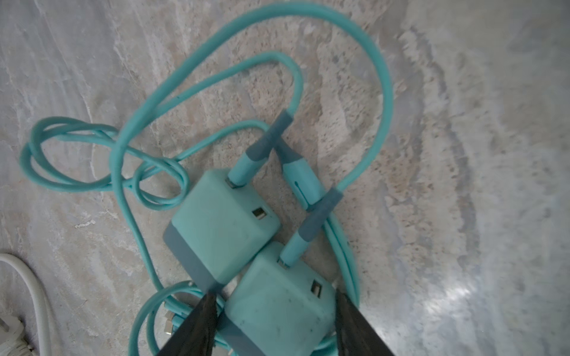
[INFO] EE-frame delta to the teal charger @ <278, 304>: Right 0.2 cm, up 1.3 cm and back 0.8 cm
